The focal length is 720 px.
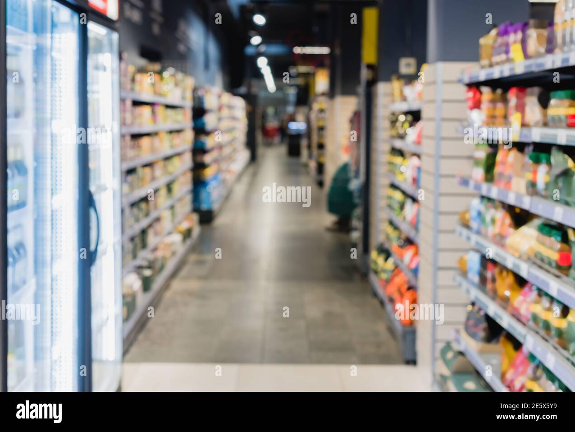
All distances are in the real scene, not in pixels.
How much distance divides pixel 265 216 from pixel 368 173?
561cm

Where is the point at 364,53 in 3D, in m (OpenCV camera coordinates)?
(0.91, -1.92, 8.52)

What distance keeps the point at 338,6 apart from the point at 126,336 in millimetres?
10593

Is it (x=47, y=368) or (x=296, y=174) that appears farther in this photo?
(x=296, y=174)

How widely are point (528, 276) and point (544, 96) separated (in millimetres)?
893

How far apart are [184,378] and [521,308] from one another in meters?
2.54

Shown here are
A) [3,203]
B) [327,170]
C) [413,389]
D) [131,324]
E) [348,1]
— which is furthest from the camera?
[327,170]

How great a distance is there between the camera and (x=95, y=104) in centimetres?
424

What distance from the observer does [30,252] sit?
3188mm

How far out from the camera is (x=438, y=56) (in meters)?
4.56

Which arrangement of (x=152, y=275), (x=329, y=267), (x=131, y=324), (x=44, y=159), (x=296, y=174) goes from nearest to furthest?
(x=44, y=159) < (x=131, y=324) < (x=152, y=275) < (x=329, y=267) < (x=296, y=174)

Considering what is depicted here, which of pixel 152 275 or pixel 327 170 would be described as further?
pixel 327 170

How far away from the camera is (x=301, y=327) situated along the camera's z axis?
6461 millimetres

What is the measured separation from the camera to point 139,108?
705 cm

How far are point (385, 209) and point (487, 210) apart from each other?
3.48m

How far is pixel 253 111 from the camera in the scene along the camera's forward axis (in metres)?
30.7

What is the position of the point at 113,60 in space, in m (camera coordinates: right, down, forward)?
(-1.03, -0.92, 4.28)

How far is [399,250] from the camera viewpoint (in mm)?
6349

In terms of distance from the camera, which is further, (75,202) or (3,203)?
(75,202)

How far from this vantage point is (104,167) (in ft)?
14.3

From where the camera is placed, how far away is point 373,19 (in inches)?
335

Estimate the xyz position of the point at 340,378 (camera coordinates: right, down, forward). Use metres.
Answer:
(0.37, 1.14, 5.10)
